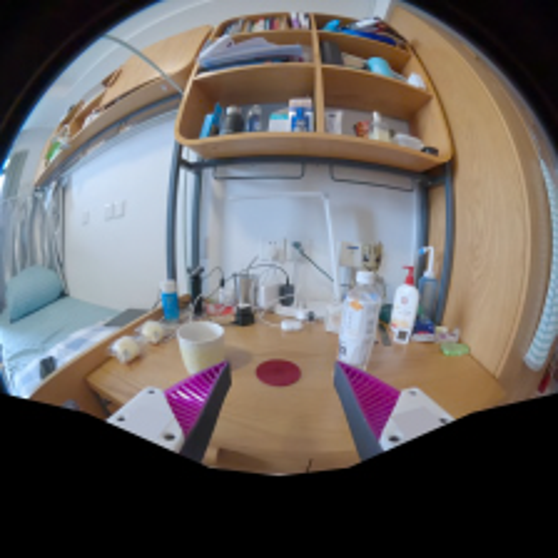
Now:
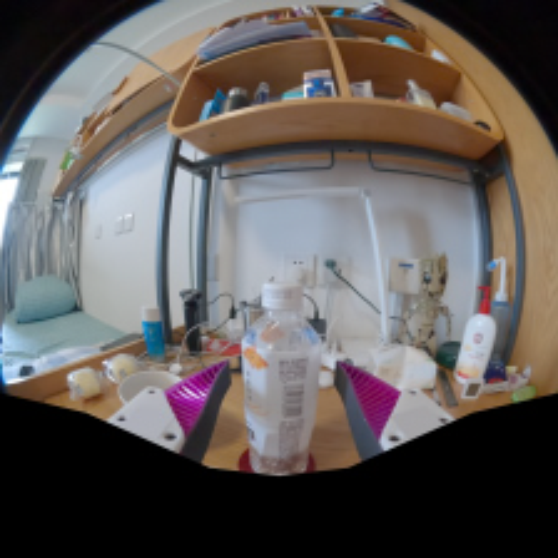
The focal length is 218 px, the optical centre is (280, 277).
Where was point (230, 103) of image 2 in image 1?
[228, 121]
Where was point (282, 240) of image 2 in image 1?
[260, 226]
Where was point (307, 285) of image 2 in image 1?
[279, 260]
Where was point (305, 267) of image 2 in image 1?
[277, 247]
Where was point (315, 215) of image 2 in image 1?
[286, 208]
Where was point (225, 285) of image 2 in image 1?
[214, 261]
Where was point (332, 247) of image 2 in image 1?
[298, 232]
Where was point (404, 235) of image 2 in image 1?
[353, 225]
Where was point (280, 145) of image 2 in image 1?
[264, 156]
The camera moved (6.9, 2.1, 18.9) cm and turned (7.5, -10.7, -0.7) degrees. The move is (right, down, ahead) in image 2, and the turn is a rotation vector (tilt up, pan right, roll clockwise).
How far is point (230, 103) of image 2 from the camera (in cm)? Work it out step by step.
Match in image 1: (228, 121)
Lens distortion: too large to triangulate
Estimated depth ≈ 35.5 cm
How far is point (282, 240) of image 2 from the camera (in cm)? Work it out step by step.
Match in image 1: (260, 226)
Lens distortion: small
Without the rotation = (260, 226) rotated by (-7.5, 10.7, 0.7) degrees = (301, 255)
Parallax in x = 301 − 282 = 19 px
Pixels from centre = 301 − 280 = 21 px
Depth = (focal length × move right − pixels from centre × move ahead) ÷ parallax = (218 × 6.9 − 21 × 18.9) ÷ 19 = (1504.2 − 396.9) ÷ 19 = 1107.3 ÷ 19 = 58.3 cm
